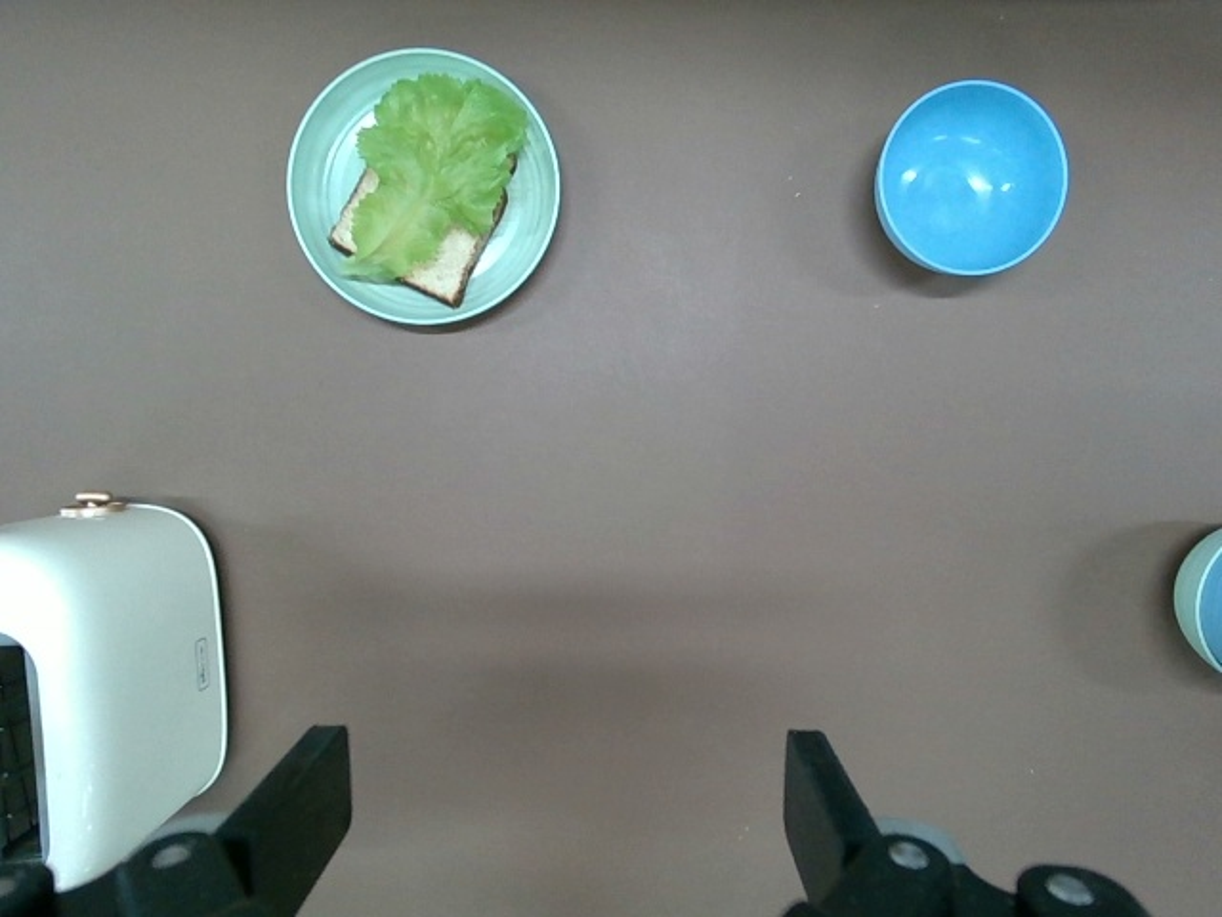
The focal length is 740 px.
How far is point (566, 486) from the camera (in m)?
0.572
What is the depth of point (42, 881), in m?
0.098
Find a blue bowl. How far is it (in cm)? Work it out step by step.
Position in the image: (974, 163)
Opposite edges: (971, 81), (971, 274)
Size in the image = 274 − 81 = 193 px
Physical size ≈ 13.2 cm
Depth = focal length × physical size ÷ size in the image = 740 × 13.2 ÷ 193 = 50.6 cm
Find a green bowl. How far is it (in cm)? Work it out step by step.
Position in the image: (325, 161)
Opposite edges: (422, 48), (422, 323)
Size in the image = 323 − 48 = 275 px
Physical size ≈ 19.9 cm
Depth = focal length × physical size ÷ size in the image = 740 × 19.9 ÷ 275 = 53.5 cm
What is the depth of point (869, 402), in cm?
56.9
